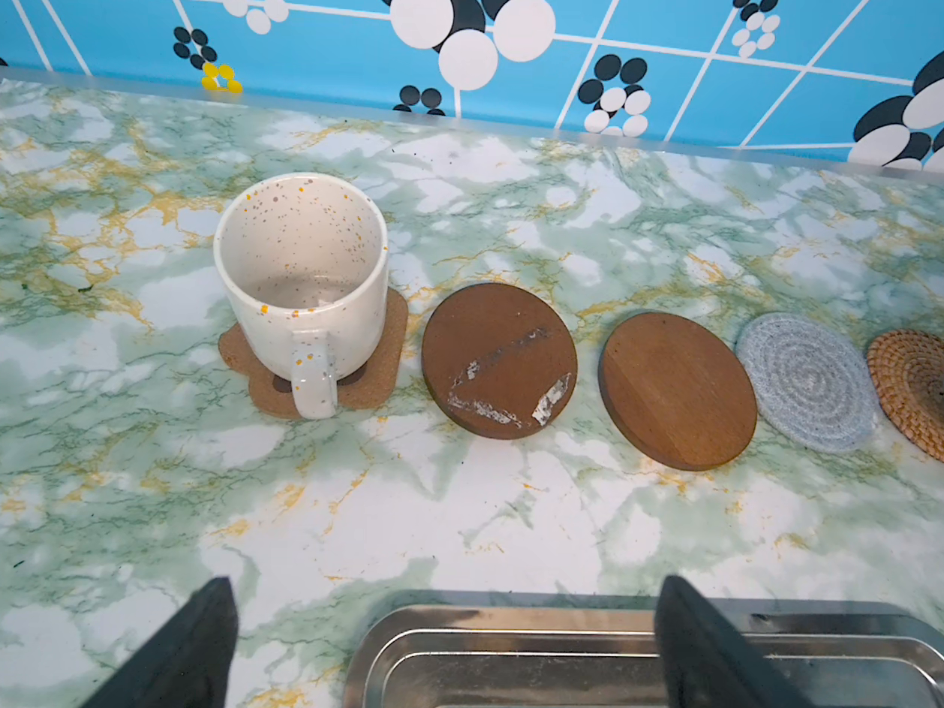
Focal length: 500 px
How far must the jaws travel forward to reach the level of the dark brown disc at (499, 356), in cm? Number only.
23.7
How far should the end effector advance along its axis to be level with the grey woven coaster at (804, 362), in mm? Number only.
260
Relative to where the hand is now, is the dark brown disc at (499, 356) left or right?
right
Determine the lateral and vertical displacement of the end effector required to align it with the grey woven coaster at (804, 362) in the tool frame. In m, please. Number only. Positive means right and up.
0.275, -0.114
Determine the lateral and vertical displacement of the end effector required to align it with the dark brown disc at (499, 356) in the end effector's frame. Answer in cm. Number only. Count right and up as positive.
4.3, -9.3
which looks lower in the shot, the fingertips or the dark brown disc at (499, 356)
the fingertips
